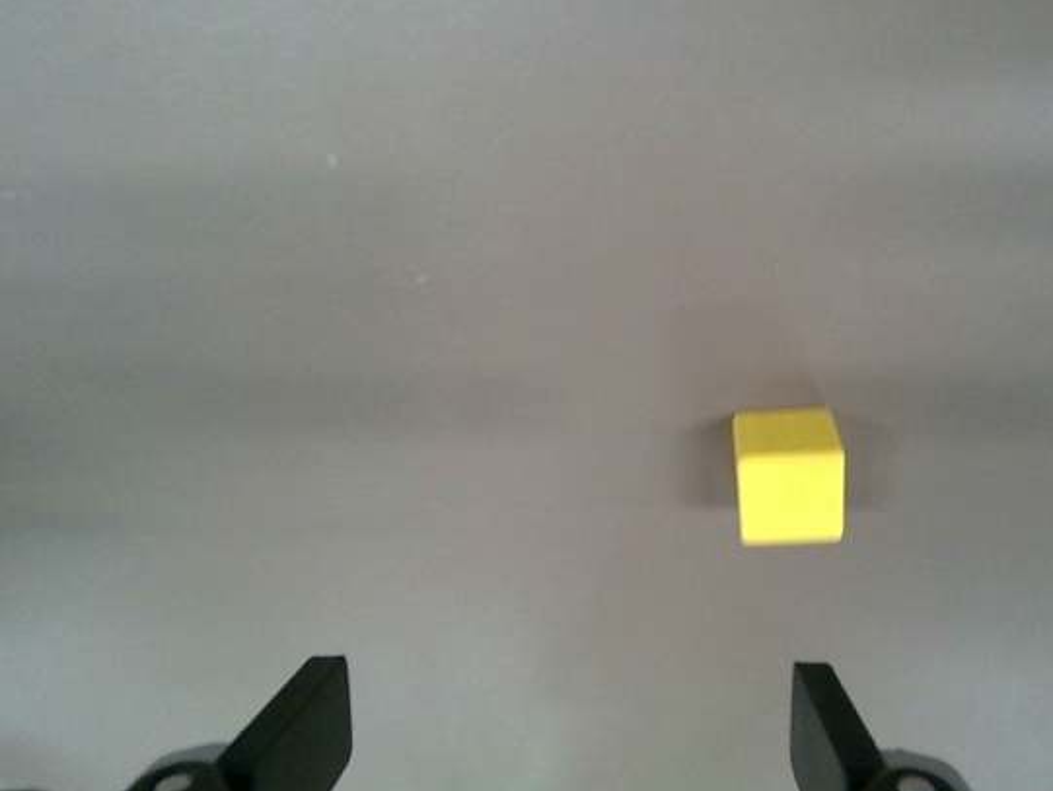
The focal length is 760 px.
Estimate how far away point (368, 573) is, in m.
0.467
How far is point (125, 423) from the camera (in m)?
0.432
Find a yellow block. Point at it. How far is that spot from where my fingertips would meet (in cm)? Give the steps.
Where the fingertips would meet: at (578, 680), depth: about 16.4 cm
Yellow block: at (789, 451), depth: about 35.8 cm
Forward = object depth - fingertip depth = 35.8 - 16.4 = 19.4 cm
Right of the fingertips: about 8.8 cm
Down from the fingertips: about -3.9 cm
Total distance = sqrt(forward^2 + right^2 + down^2) = sqrt(19.4^2 + 8.8^2 + (-3.9)^2) = 21.7 cm
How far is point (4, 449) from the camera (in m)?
0.448
